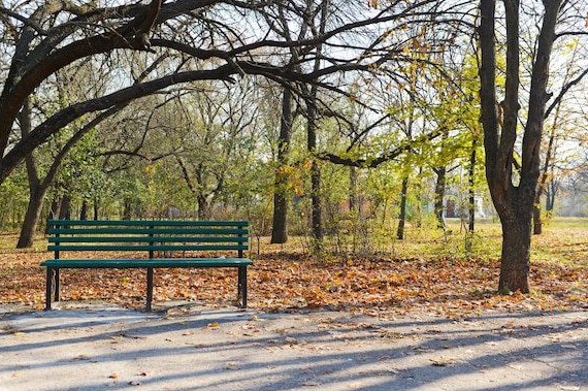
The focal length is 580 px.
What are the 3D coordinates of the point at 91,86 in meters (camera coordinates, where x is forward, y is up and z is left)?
(19.01, 3.63, 6.72)

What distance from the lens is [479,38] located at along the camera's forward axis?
26.5 ft

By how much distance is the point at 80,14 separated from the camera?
353 inches

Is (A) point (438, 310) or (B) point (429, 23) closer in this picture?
(A) point (438, 310)

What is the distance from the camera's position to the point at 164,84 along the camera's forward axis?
9460mm

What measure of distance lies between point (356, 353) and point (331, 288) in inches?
144

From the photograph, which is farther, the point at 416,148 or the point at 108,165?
the point at 108,165

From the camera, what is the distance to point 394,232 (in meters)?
12.9

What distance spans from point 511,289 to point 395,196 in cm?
485

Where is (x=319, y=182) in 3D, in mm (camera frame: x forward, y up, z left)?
(12789, 297, -558)

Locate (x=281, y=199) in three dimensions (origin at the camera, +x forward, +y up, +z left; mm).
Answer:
(15351, -109, 344)

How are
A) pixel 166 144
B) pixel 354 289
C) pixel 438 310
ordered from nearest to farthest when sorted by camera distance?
pixel 438 310, pixel 354 289, pixel 166 144

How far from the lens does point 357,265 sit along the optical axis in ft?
38.5

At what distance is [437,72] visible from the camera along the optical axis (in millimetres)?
8764

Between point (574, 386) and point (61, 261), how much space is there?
4842 millimetres

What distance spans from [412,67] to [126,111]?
17.3 meters

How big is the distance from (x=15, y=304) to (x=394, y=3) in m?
6.08

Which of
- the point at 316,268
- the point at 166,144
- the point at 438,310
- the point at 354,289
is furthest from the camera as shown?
the point at 166,144

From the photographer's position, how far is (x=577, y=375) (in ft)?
13.3

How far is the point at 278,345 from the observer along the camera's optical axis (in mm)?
4827

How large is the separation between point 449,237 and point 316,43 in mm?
6432

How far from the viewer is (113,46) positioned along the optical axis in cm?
876

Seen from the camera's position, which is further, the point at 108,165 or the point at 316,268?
the point at 108,165
